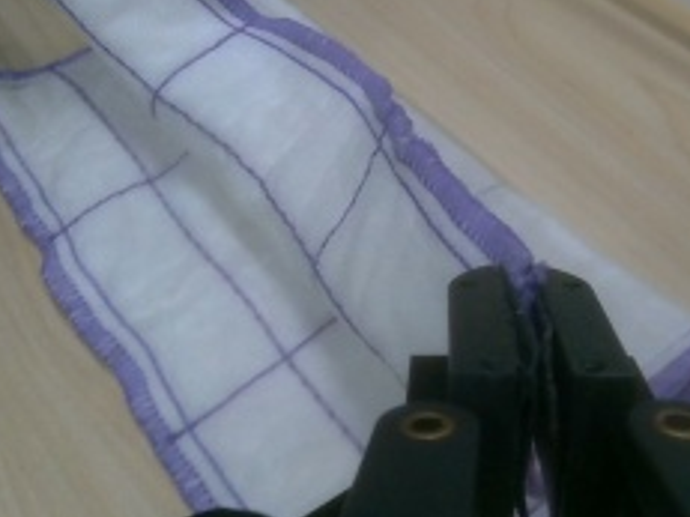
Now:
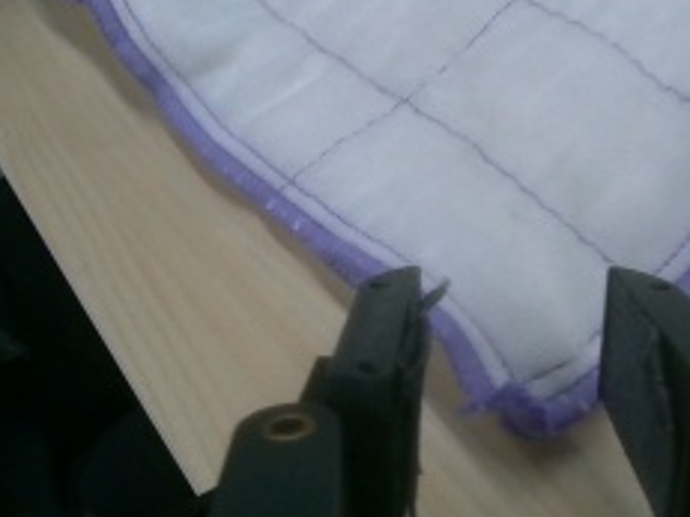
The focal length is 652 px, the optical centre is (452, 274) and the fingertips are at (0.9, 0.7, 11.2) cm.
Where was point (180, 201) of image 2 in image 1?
[71, 430]
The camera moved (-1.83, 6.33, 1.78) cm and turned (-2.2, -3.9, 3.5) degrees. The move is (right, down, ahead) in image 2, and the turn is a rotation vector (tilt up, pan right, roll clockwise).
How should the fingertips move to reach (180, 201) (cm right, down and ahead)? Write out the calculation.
Same point in image 1: (71, 430)
Lens distortion: small
Corrected for the turn = (71, 430) rotated by (2.2, 3.9, -3.5) degrees = (140, 419)
Disparity in y = 419 − 201 = 218 px
Pixels from centre = 419 − 274 = 145 px
Depth = (focal length × move down − pixels from centre × move ahead) ÷ disparity = (652 × 6.33 − 145 × 1.78) ÷ 218 = (4127.16 − 258.1) ÷ 218 = 3869.06 ÷ 218 = 17.7 cm
Right of the camera = (x − centre x) × depth ÷ focal length = (180 − 452) × 17.7 ÷ 652 = -7.4 cm
Down from the camera = (y − centre y) × depth ÷ focal length = (201 − 274) × 17.7 ÷ 652 = -2.0 cm
Offset = (right, down, depth) − fingertips = (-7.4, -2.0, 17.7) − (0.9, 0.7, 11.2) = (-8.3, -2.7, 6.5) cm
Would closing now pinch that exact spot? no
